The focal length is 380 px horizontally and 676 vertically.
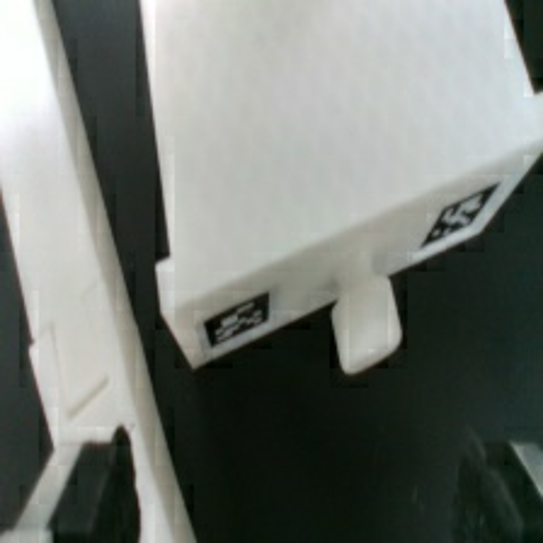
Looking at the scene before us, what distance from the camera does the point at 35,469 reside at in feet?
0.408

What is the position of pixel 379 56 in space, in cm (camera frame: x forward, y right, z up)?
(10.9, 2.9, 3.3)

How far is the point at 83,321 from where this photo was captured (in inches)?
4.13

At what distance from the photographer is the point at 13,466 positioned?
0.407 feet

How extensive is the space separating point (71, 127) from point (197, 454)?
7.1 centimetres

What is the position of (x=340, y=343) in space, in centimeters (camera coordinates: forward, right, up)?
(11.3, 1.9, -1.3)

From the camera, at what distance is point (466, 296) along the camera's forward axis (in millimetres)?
139

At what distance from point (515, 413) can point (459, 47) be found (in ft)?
0.242

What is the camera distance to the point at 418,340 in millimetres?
136

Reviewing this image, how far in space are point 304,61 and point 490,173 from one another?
0.056 m

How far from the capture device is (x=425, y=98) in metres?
0.106

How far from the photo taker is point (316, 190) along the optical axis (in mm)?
101

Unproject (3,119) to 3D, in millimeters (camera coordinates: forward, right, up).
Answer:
(115, -82, 25)

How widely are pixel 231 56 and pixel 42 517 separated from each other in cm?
7.6

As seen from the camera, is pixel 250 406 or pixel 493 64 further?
pixel 250 406

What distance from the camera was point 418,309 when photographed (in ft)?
0.452

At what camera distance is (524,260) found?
0.467ft

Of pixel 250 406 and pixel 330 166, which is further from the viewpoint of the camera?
pixel 250 406

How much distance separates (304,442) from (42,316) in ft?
0.266

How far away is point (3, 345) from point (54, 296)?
0.042 m

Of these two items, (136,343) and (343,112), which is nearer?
(343,112)
